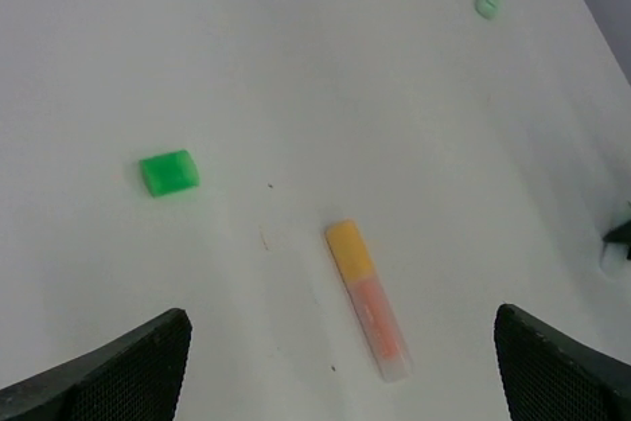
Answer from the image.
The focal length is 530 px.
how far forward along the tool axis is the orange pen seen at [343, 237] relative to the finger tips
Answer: The orange pen seen at [343, 237] is 16.7 centimeters ahead.
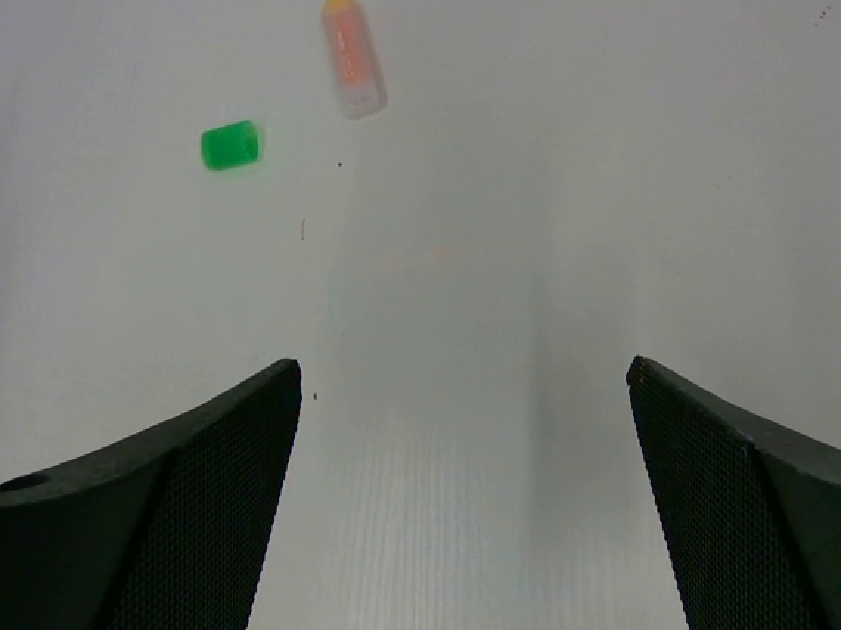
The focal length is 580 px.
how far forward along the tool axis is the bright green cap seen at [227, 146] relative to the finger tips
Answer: The bright green cap seen at [227, 146] is 21.6 centimeters ahead.
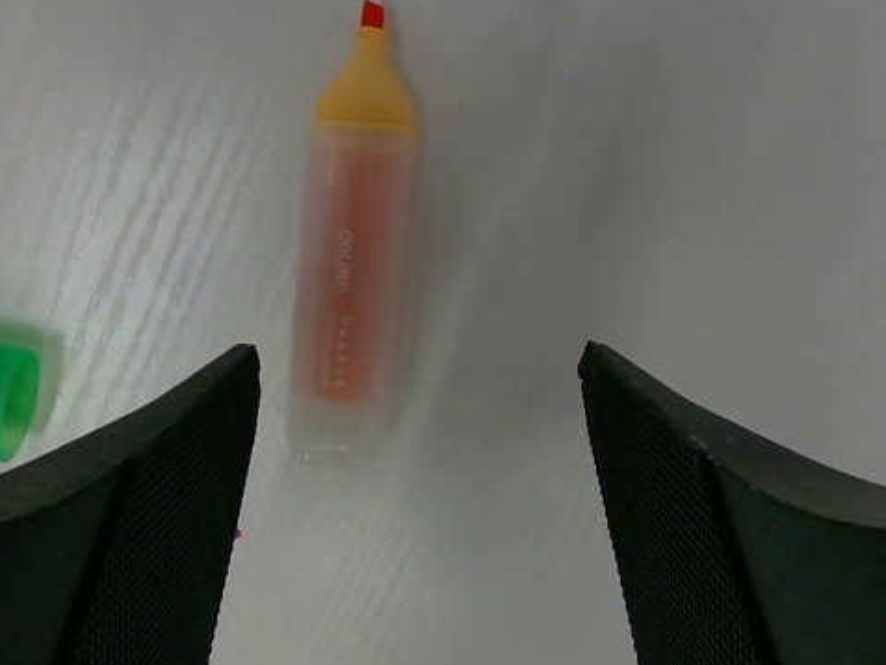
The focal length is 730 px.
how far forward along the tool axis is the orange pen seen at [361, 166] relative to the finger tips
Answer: The orange pen seen at [361, 166] is 3.8 centimeters ahead.
